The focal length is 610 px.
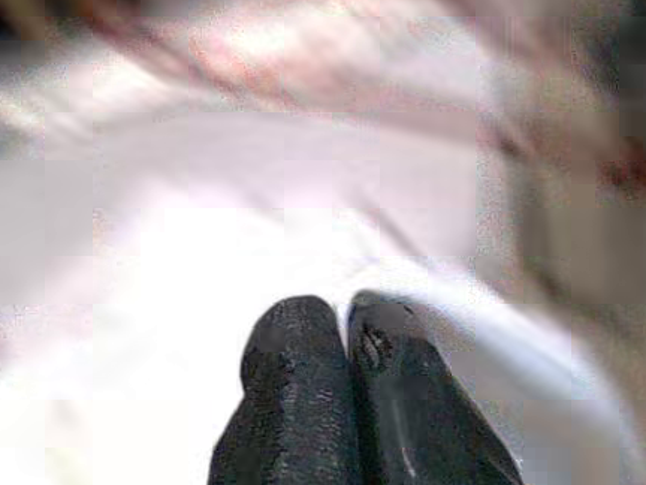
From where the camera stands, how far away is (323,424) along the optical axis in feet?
0.21

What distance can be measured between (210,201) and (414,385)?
1.302 ft

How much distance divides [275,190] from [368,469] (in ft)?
1.23

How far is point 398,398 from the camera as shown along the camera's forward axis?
0.216 feet

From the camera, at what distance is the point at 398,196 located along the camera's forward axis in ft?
1.28

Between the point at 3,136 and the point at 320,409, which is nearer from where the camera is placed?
the point at 320,409

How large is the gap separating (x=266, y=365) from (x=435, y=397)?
20 mm

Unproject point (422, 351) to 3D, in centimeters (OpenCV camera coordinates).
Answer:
(1.2, 1.3, 7.5)

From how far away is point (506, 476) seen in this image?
0.06 metres

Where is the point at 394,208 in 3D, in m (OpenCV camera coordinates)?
(0.044, -0.020, 0.382)

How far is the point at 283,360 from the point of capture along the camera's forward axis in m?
0.07

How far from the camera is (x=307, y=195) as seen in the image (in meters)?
0.41

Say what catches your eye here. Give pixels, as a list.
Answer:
- white cloth (180,280)

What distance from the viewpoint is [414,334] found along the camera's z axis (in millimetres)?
78

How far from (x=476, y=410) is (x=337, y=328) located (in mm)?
23

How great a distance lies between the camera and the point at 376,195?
39.5 centimetres
